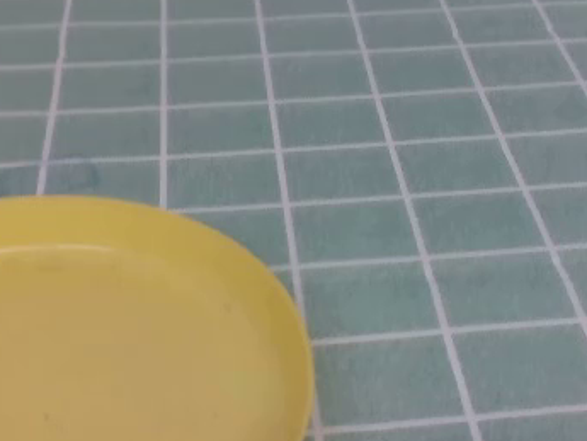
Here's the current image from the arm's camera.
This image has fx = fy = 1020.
Question: What is the true 3D distance from point <518, 85> to the yellow plate near <34, 412>? Answer in a sentence.
Answer: The Euclidean distance from point <518, 85> to the yellow plate near <34, 412> measures 9.5 inches.

Question: How far does the yellow plate near <34, 412> lie from the point of view of this shot? Answer in a sentence.
Answer: The camera depth at the yellow plate near <34, 412> is 11.8 inches.

Question: Find the difference in distance from the camera, point <278, 118> versus point <501, 331>. Answer in a sentence.
Answer: Relative to the camera, point <278, 118> is deeper than point <501, 331> by 3.6 inches.

Question: Is it point <145, 409> or point <159, 0> that's closer to the camera? Answer in a sentence.
Answer: Between point <145, 409> and point <159, 0>, the one closer to the camera is point <145, 409>.

Question: How far is point <126, 283> to point <501, 331>? Answer in a sentence.
Answer: The direct distance between point <126, 283> and point <501, 331> works out to 4.8 inches.

